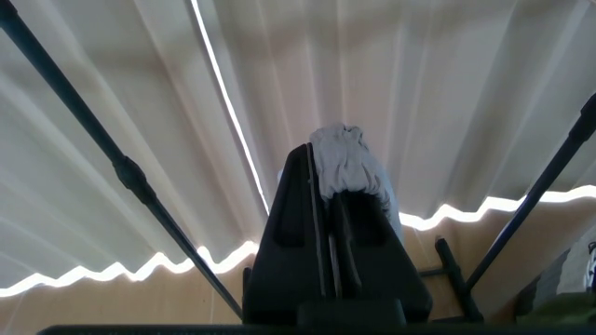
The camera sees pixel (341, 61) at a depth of 26.2 inches.
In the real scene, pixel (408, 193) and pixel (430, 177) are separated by 3.8 inches, point to point.
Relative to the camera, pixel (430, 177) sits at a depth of 39.5 inches.
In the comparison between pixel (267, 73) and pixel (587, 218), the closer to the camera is pixel (267, 73).
